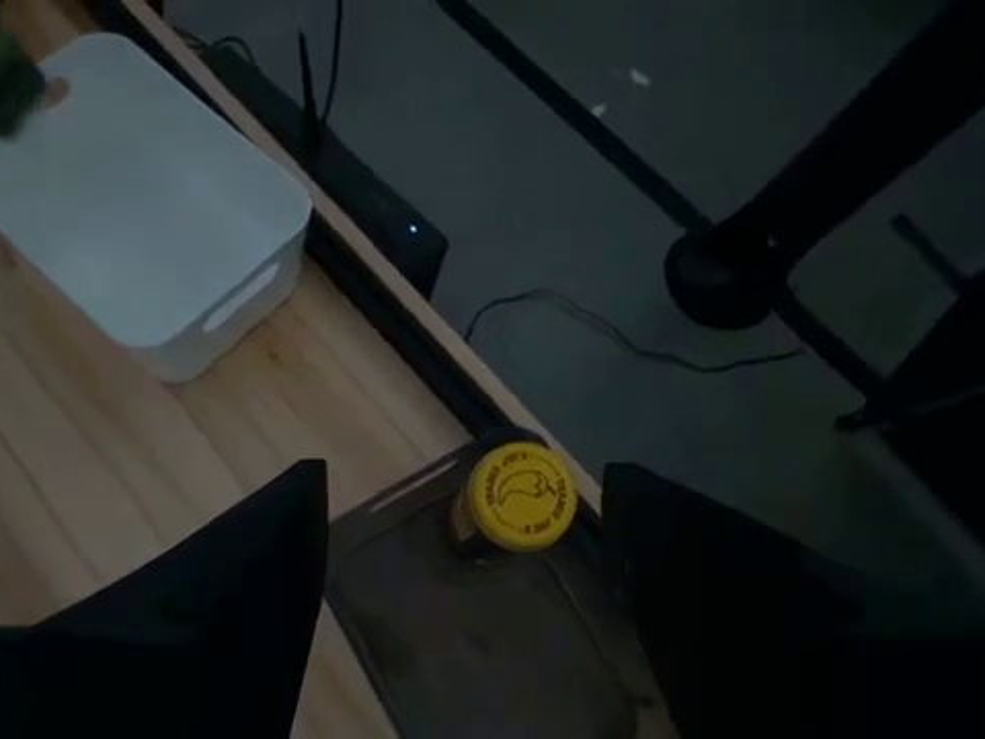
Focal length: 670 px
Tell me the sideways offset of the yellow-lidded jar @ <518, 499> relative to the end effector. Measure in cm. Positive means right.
3.8
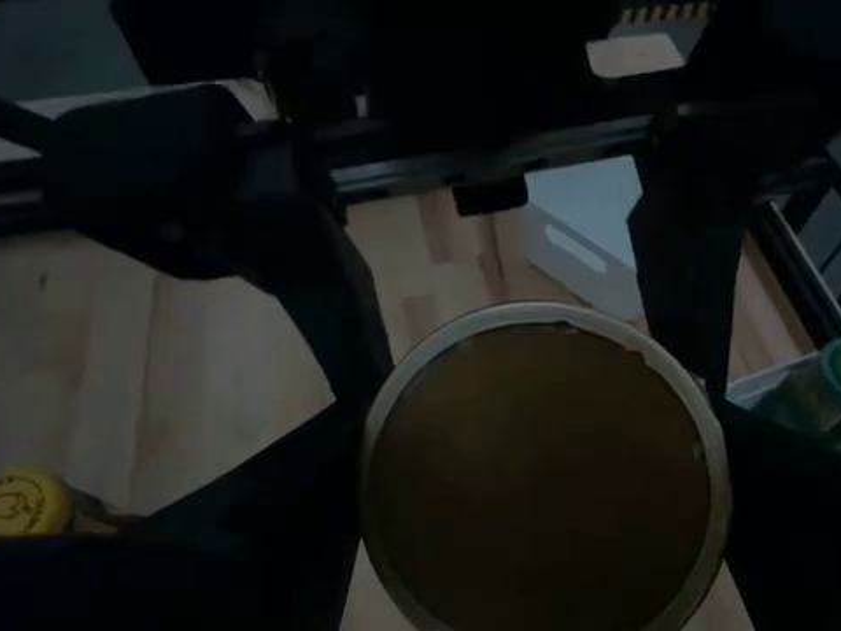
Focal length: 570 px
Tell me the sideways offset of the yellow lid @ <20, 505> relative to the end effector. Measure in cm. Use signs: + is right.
-23.8
